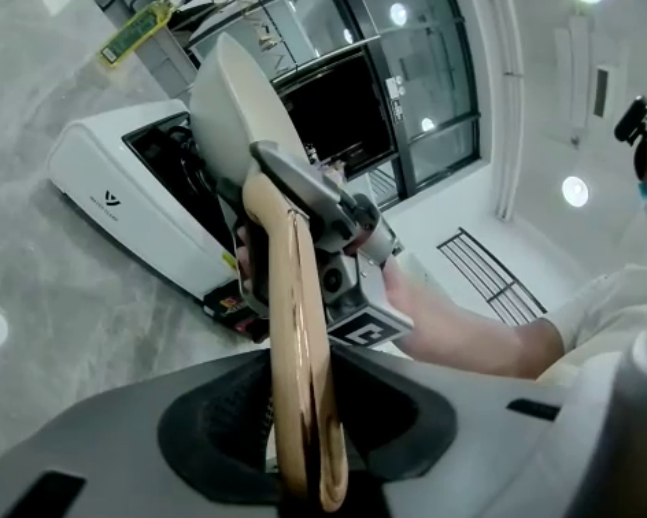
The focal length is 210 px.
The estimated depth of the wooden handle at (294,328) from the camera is 0.098 meters.
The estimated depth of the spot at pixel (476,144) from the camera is 3.257 meters.
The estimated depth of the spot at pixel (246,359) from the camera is 0.089 meters.
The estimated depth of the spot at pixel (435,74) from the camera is 2.407 meters.
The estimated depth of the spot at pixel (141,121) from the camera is 0.141 meters.
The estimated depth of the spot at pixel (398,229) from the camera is 3.547 meters.
